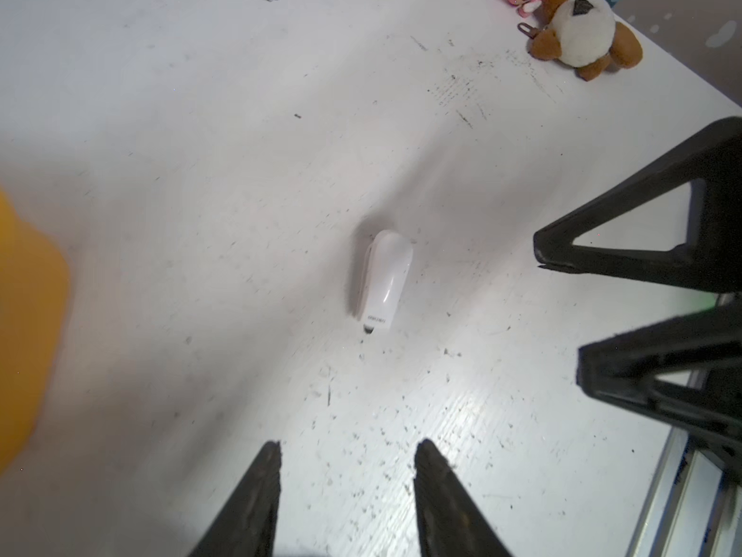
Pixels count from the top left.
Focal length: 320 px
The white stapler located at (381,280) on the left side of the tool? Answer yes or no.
no
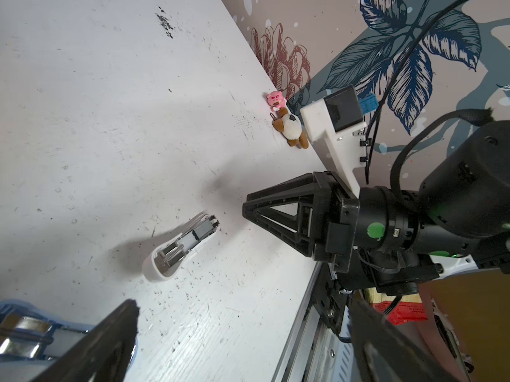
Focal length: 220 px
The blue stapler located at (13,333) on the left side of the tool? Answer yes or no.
yes
